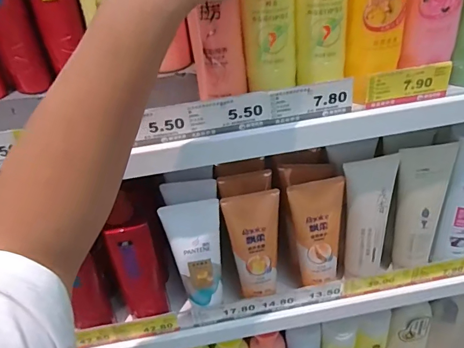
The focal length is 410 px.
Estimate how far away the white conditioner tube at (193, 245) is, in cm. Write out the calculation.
Edges: (187, 202), (203, 306)
Real size ≈ 14.1 cm
Size in pixels = sqrt((203 - 187)^2 + (306 - 202)^2) = 105 px
Distance = focal length * real size / size in pixels = 410 * 14.1 / 105 = 55.1 cm
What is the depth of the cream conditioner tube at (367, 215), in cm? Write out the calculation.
Edges: (371, 158), (372, 274)
Real size ≈ 15.8 cm
Size in pixels = sqrt((372 - 371)^2 + (274 - 158)^2) = 116 px
Distance = focal length * real size / size in pixels = 410 * 15.8 / 116 = 55.8 cm
